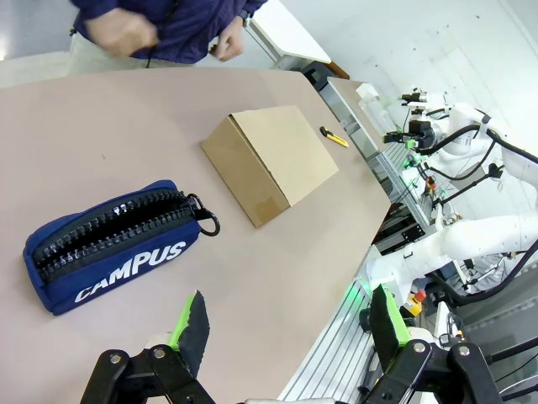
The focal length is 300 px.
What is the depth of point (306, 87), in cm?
101.2
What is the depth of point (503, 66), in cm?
221.7
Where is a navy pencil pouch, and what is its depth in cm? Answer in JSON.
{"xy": [90, 252], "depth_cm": 23.3}
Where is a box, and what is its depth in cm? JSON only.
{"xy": [267, 155], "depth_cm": 49.5}
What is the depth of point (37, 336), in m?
0.23
